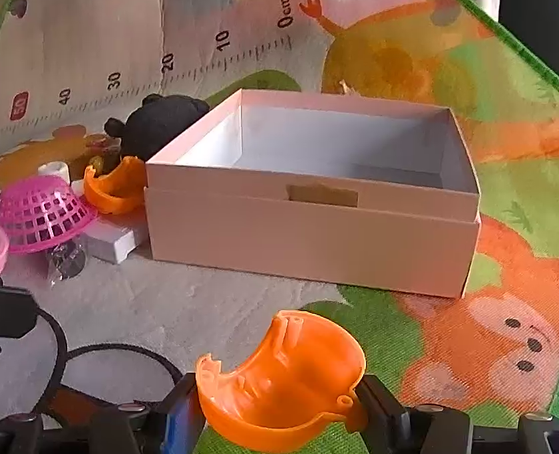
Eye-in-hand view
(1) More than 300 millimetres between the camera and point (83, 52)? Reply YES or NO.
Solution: YES
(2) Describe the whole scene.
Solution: A gripper holds a hollow orange plastic piece in front of an open pink box with a pale interior. To the left of the box are a black object, another orange piece, a magenta mesh dome and a small white box. Everything sits on a colourful mat printed with cartoon animals and a ruler scale.
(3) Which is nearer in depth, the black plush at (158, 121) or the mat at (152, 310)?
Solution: mat
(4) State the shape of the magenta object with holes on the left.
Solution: A dome, like an upturned bowl
